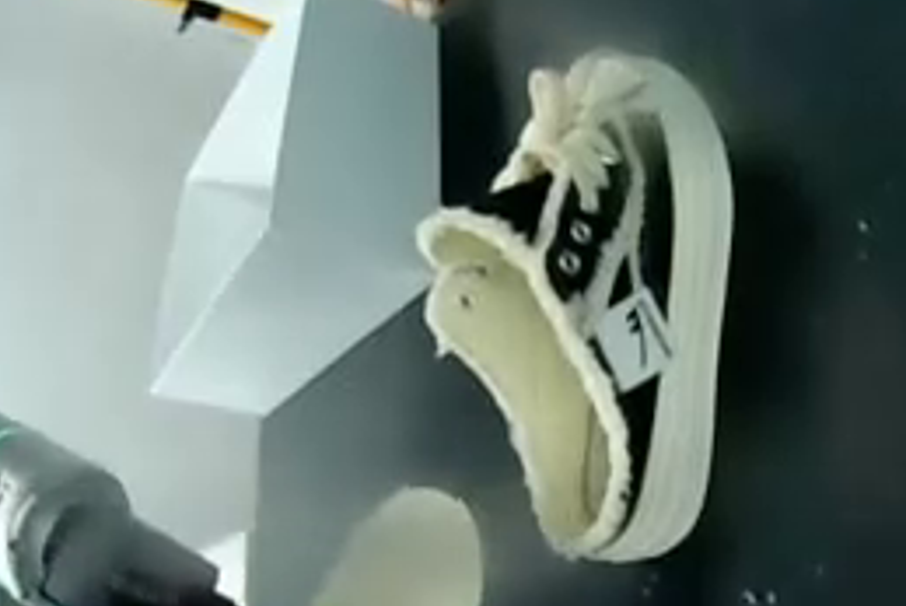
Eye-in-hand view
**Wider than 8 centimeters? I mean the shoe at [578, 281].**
Yes.

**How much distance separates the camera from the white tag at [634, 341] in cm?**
Roughly 30.3 centimeters.

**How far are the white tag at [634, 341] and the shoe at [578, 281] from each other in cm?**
Roughly 3.5 centimeters.

